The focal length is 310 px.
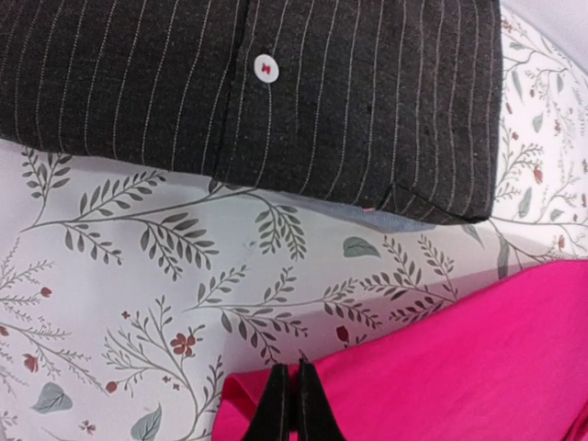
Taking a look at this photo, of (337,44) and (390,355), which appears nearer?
(337,44)

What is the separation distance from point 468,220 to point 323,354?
10.4cm

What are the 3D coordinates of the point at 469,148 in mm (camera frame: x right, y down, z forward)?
(88, -34, 135)

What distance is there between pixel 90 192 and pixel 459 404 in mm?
280

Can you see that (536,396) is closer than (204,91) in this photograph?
No

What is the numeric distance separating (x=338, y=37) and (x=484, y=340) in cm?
21.7

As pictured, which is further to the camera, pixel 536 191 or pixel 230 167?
pixel 536 191

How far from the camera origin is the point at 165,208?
0.472 feet

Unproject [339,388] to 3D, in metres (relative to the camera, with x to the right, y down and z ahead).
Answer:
(0.028, 0.099, 0.161)

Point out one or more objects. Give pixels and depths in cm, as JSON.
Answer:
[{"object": "white button", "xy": [266, 67], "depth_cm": 10.7}]

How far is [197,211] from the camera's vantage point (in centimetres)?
14.8

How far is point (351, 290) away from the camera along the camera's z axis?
16.5cm

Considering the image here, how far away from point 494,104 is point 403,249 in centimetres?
9.8

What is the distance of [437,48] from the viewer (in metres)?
0.130

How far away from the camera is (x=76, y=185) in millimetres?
133

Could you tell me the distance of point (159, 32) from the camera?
91 mm

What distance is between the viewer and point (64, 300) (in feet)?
0.424

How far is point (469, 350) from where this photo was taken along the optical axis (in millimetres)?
183
